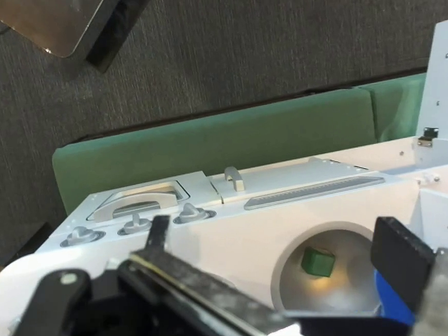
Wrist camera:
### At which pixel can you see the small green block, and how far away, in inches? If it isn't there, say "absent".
318,263, 19 in

